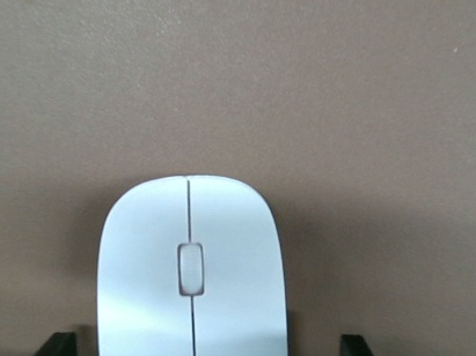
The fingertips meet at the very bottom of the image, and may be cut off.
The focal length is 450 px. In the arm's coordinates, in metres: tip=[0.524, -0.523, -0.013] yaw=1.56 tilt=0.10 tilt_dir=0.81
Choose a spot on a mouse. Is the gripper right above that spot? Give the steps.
Mouse: at (193, 327)
Where the gripper would land: (209, 345)
Error right in the image ≈ -0.004 m
Error up in the image ≈ 0.019 m
Image right, in the arm's axes = (cos(yaw), sin(yaw)) = (cos(1.56), sin(1.56)) = (0.011, 1.000)
Image up, in the arm's axes = (-sin(yaw), cos(yaw)) = (-1.000, 0.011)
Move = error right · image right + error up · image up = -0.004 · (0.011, 1.000) + 0.019 · (-1.000, 0.011) = (-0.019, -0.004) m
Target = tip + move = (0.524, -0.523) + (-0.019, -0.004) = (0.505, -0.527) m
Length of the move = √((-0.019)² + (-0.004)²) = 0.019 m
Lined up (within 0.02 m)? 0.019 < 0.02, so yes
